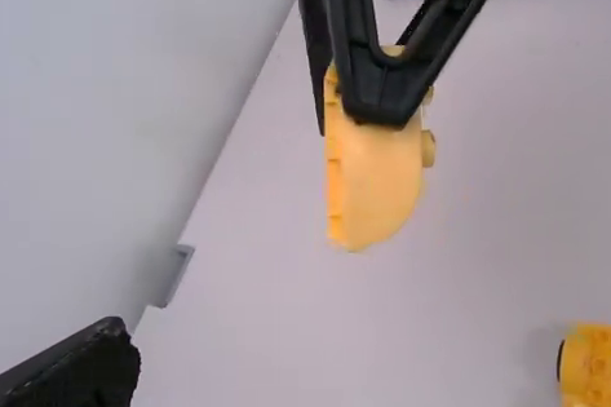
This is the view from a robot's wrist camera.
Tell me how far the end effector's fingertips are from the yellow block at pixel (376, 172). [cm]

4 cm

